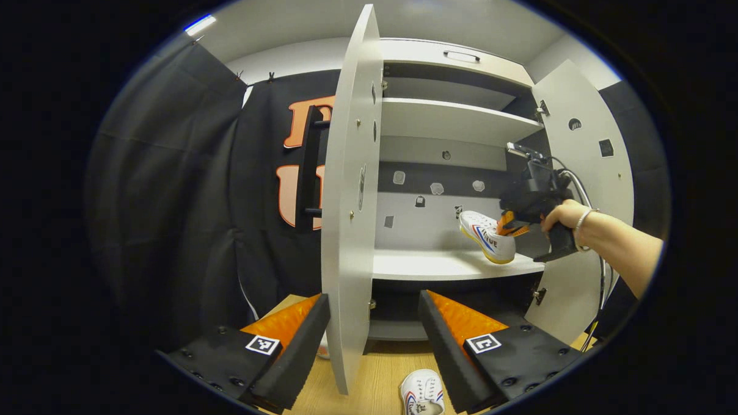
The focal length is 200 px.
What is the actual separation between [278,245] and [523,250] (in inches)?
37.74

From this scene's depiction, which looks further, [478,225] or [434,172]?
[434,172]

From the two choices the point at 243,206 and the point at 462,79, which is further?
the point at 243,206

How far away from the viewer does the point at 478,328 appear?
7.8 centimetres

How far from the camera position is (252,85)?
83.4 centimetres

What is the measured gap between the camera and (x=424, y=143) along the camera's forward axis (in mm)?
586

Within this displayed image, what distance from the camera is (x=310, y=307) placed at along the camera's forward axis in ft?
0.405

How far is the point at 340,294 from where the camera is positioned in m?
0.151

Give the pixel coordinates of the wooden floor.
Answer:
[374,387]

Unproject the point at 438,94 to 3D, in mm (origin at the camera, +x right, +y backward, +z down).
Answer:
(249, -559, -464)

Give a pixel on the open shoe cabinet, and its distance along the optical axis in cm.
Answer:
[453,121], 46.7 cm

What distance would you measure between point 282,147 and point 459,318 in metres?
0.931

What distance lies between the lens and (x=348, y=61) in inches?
5.67

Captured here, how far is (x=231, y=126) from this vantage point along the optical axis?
0.773 m

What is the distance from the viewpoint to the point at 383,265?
17.01 inches

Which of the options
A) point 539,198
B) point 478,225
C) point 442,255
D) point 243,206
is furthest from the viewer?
point 243,206

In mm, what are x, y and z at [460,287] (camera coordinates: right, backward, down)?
(330, -595, 328)

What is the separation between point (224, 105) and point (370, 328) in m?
1.309

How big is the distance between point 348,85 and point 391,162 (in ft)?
1.522
